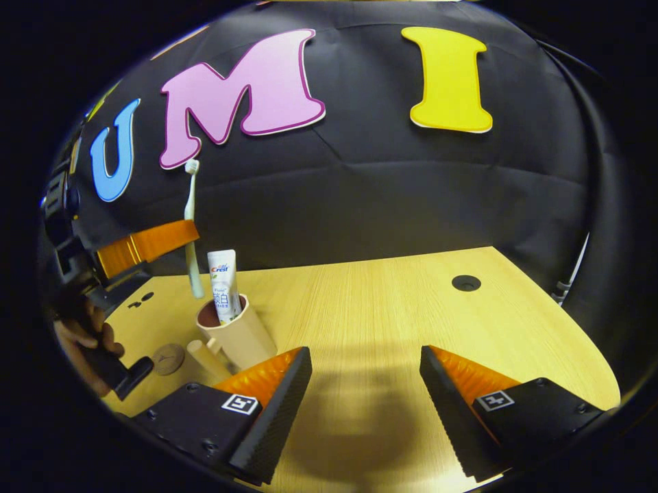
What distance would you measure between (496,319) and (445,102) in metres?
0.421

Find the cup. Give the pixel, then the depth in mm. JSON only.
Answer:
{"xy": [238, 334], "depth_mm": 215}

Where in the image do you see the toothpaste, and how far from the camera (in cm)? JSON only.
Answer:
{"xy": [223, 283], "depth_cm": 24.3}

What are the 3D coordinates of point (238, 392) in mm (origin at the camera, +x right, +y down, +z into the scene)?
(-49, 80, 79)

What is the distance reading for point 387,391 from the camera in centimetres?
18.1

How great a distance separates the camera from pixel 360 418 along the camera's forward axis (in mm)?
155

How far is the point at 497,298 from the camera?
26.4 centimetres

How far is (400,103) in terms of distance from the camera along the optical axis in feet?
0.961

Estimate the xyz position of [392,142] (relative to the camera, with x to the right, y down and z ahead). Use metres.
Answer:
(0.104, -0.209, 0.334)

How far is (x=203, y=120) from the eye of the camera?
308 mm

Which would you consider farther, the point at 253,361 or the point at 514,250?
the point at 514,250

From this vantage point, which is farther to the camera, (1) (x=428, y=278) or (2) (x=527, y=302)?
(1) (x=428, y=278)

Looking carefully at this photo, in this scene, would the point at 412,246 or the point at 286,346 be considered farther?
the point at 412,246

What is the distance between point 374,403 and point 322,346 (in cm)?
11.7

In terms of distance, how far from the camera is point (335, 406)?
0.176 metres

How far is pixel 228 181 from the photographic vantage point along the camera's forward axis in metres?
0.393

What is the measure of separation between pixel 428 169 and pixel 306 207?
245 millimetres

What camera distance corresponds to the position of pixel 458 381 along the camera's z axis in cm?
7.7

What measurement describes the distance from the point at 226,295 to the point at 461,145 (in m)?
0.464

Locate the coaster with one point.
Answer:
[168,359]
